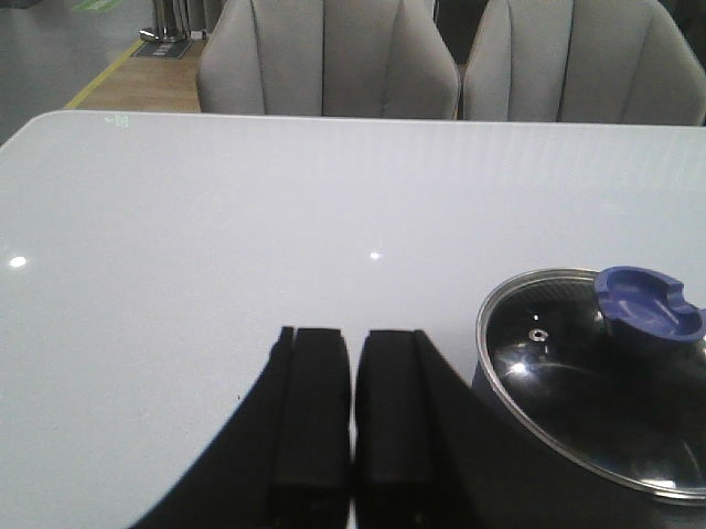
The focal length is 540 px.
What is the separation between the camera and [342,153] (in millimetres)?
740

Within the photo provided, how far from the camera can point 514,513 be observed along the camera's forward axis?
6.0 centimetres

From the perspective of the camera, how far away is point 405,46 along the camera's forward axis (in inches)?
40.54

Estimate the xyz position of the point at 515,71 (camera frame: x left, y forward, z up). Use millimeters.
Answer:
(-323, 1087, 338)

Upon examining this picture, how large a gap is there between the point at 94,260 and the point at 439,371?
50.0 centimetres

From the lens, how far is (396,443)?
7.9 cm

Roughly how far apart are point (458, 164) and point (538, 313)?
37.6 centimetres

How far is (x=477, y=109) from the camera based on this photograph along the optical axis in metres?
1.036

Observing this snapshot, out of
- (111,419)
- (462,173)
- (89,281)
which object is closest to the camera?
(111,419)

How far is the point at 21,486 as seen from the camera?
332mm

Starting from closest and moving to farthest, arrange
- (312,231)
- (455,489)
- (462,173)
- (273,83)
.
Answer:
(455,489) → (312,231) → (462,173) → (273,83)

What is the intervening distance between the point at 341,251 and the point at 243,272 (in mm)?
101

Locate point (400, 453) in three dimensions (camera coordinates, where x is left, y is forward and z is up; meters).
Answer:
(-0.007, 0.078, -0.031)

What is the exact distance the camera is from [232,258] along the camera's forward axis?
0.532 m

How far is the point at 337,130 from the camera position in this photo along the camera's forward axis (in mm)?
801

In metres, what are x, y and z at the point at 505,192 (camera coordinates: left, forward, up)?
(-0.189, 0.674, 0.059)

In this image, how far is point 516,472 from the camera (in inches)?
2.63

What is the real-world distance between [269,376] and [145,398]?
342 millimetres

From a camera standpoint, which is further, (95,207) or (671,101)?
(671,101)

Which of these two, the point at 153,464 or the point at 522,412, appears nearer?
the point at 522,412

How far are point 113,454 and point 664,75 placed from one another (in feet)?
3.698
